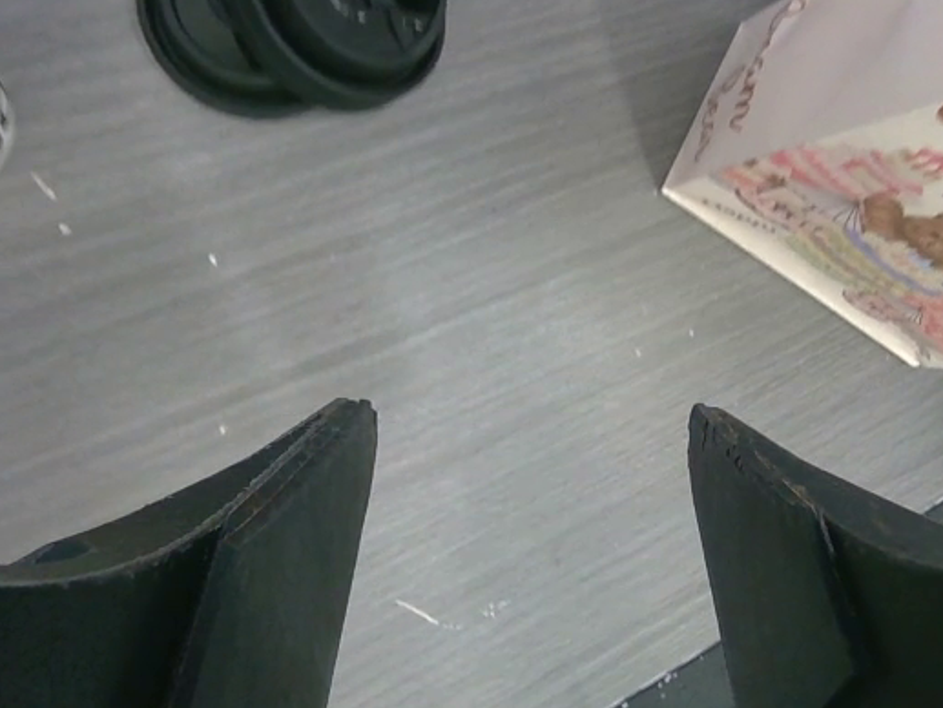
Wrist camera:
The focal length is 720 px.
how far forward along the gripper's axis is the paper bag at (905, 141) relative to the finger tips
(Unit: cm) ~12.7 centimetres
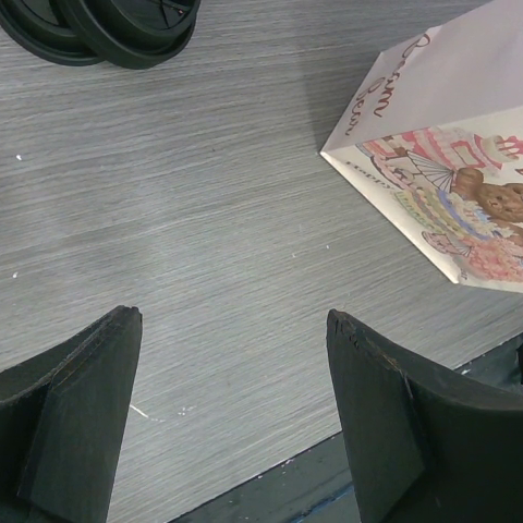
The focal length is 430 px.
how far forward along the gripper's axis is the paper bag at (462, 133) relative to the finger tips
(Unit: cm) ~12.9 centimetres
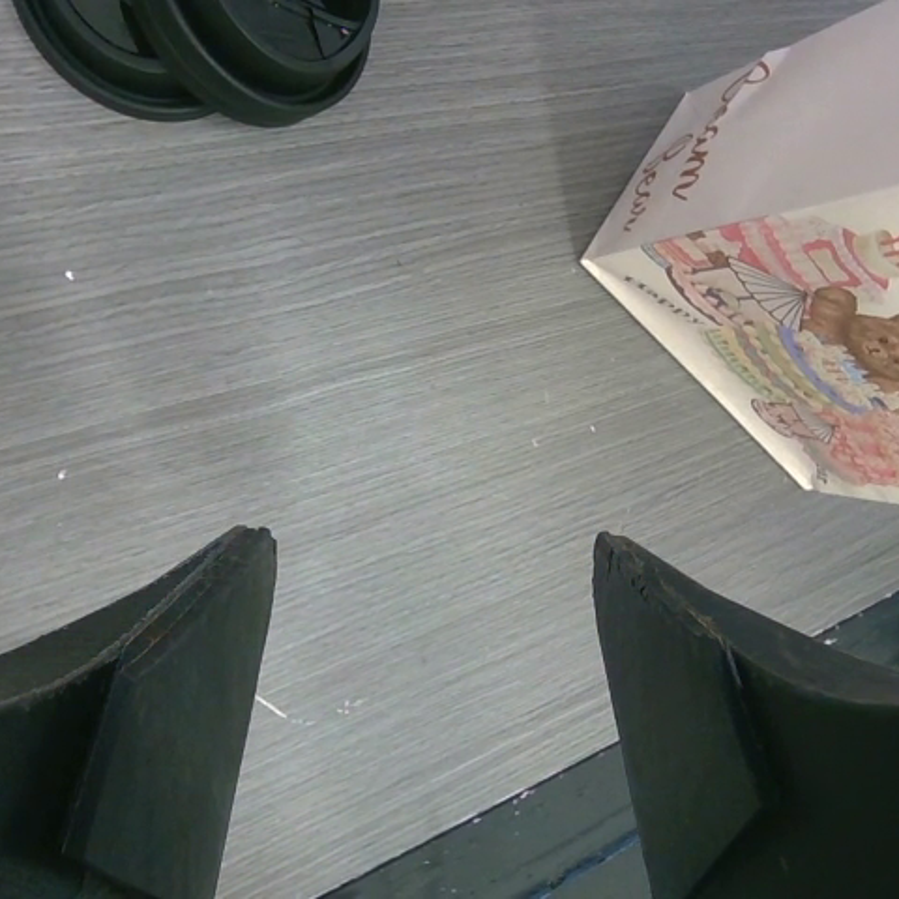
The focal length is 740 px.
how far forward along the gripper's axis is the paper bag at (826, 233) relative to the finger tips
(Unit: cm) ~13.1 centimetres
